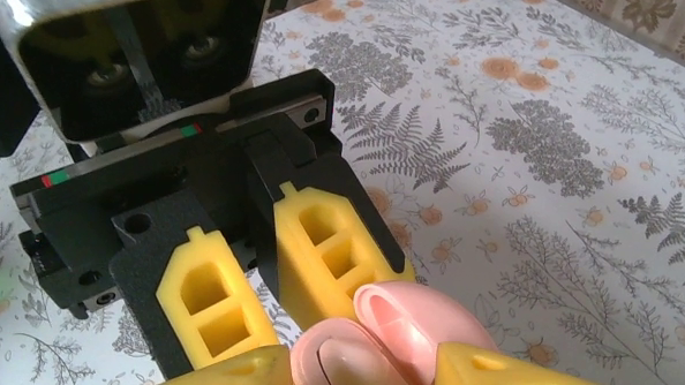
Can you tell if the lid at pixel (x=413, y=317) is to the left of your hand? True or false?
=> false
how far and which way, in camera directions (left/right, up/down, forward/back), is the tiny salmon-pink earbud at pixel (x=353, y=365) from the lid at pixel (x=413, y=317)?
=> left 13 mm, down 11 mm, forward 2 mm
